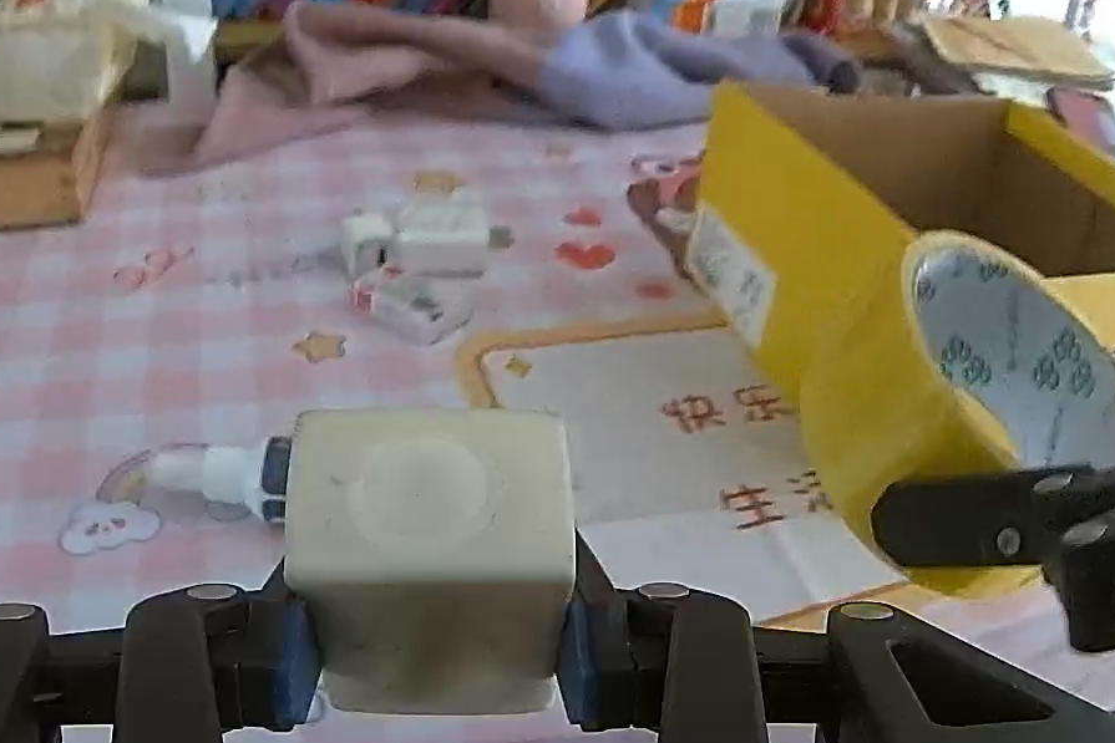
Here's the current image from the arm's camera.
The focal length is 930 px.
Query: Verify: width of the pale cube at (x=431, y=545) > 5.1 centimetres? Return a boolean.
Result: false
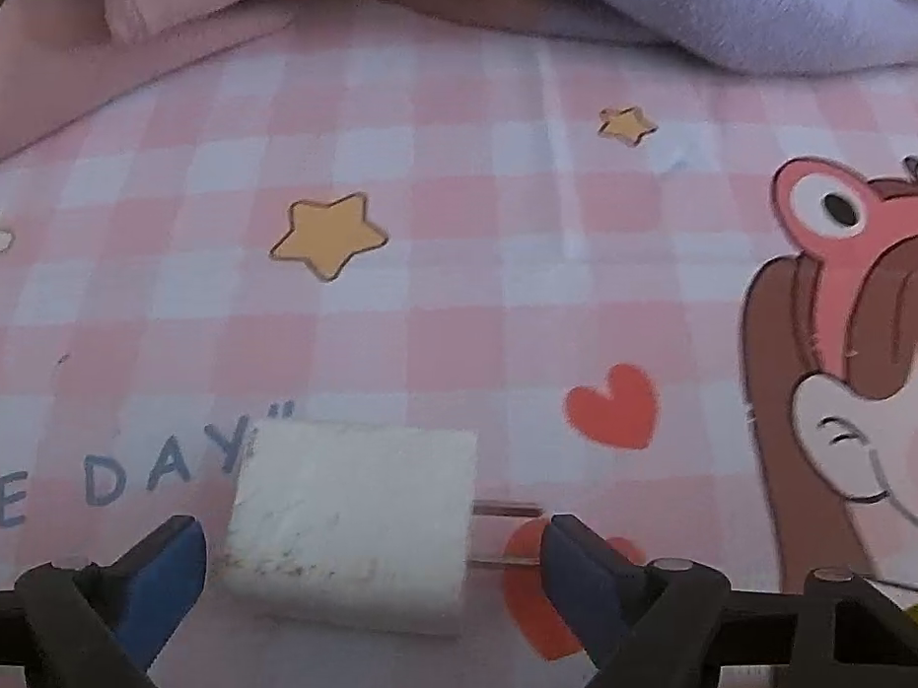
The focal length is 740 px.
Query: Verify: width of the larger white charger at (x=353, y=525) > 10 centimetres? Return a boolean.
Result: false
